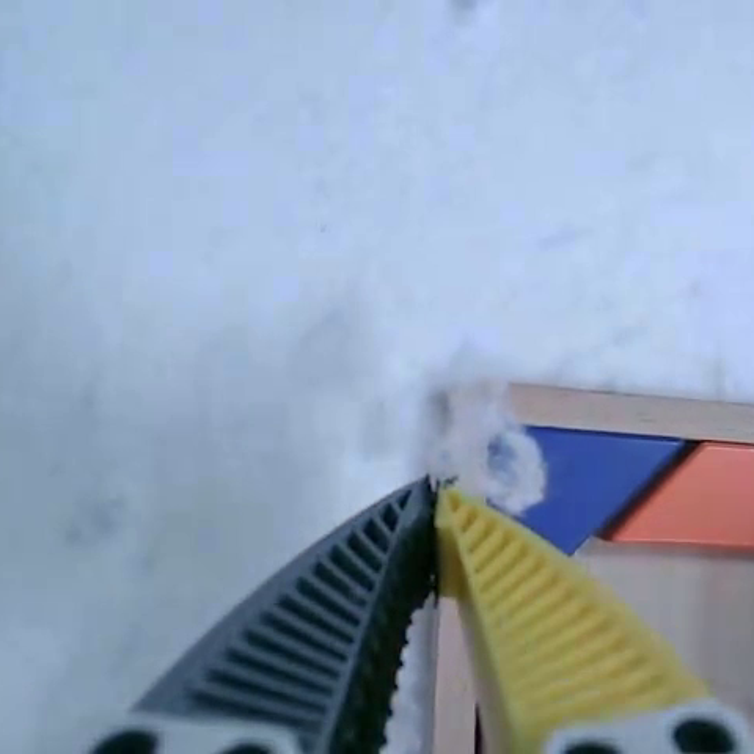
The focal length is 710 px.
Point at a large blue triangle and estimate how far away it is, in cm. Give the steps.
Position in the image: (597, 470)
Edges: (598, 531), (606, 432)
Span in the image = √((606 − 598)² + (531 − 432)²) = 99 px
Physical span ≈ 2.2 cm
Distance from the camera = focal length × physical span / span in the image = 710 × 2.2 / 99 = 15.8 cm
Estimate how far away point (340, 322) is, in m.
0.16
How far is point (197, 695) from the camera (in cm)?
8.2
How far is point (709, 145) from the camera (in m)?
0.18
